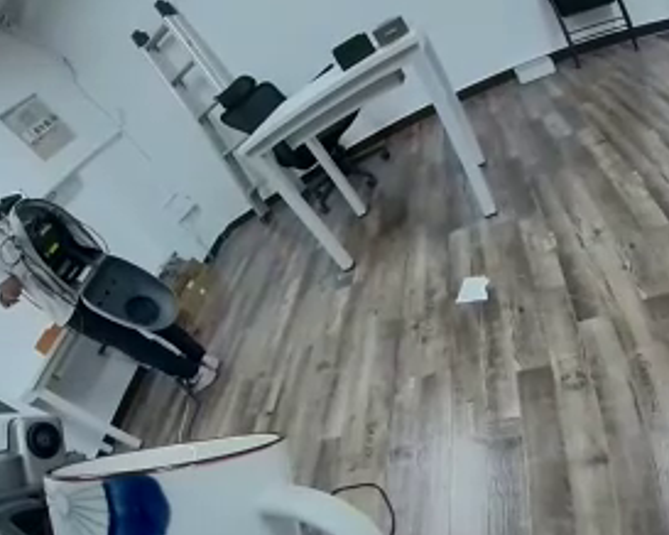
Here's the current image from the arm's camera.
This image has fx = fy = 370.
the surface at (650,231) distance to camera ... 98.7 centimeters
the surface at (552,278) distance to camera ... 110.2 centimeters
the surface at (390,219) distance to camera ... 205.1 centimeters
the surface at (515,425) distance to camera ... 82.2 centimeters
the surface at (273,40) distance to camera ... 281.6 centimeters
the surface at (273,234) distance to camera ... 302.0 centimeters
